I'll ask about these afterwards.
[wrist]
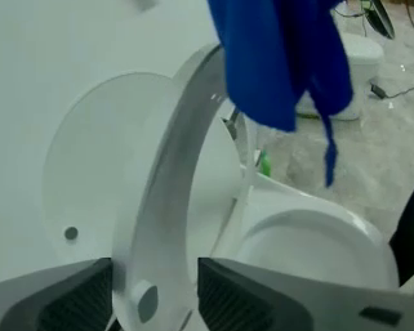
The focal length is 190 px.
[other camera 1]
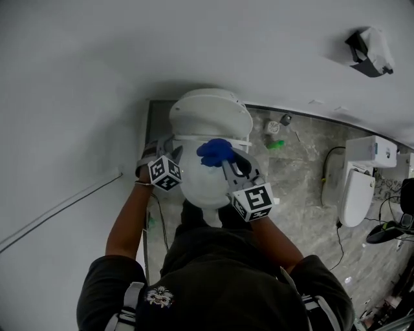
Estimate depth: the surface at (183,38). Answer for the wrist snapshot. approximately 677 millimeters
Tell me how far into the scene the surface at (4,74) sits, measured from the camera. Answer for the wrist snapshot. approximately 217 millimeters
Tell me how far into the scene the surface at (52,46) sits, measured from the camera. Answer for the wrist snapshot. approximately 289 millimeters
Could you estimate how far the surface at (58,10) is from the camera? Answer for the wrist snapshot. approximately 279 millimeters
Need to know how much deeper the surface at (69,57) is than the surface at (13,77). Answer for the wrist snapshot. approximately 93 millimeters
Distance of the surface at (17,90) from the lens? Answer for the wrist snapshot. approximately 247 millimeters
